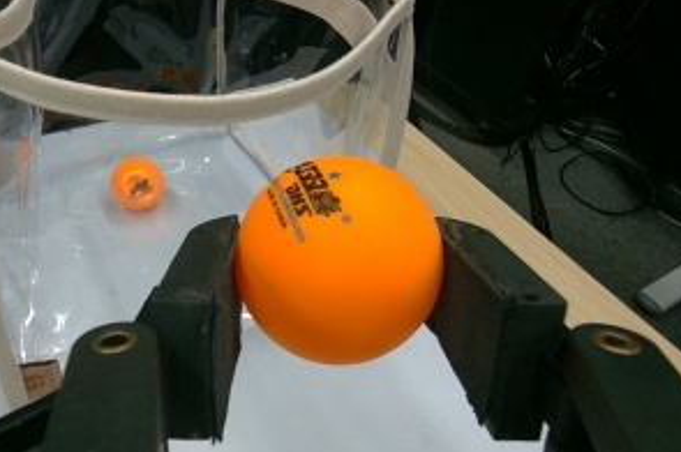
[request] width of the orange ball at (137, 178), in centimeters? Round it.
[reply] 4 centimeters.
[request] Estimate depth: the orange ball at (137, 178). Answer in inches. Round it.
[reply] 15 inches.
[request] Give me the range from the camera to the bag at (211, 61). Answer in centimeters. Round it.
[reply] 43 centimeters.
